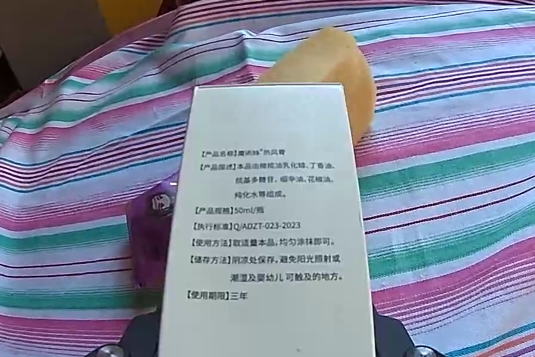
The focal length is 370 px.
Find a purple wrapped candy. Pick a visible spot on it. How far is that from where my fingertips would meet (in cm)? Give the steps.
Where the fingertips would meet: at (267, 288), depth: about 12.9 cm
Purple wrapped candy: at (151, 228), depth: about 17.5 cm
Ahead = object depth - fingertip depth = 17.5 - 12.9 = 4.6 cm
Right of the fingertips: about -5.7 cm
Down from the fingertips: about -1.6 cm
Straight-line distance = sqrt(ahead^2 + right^2 + down^2) = sqrt(4.6^2 + (-5.7)^2 + (-1.6)^2) = 7.5 cm
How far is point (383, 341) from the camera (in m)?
0.086
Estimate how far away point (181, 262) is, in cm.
8.8
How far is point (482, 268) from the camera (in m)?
0.144
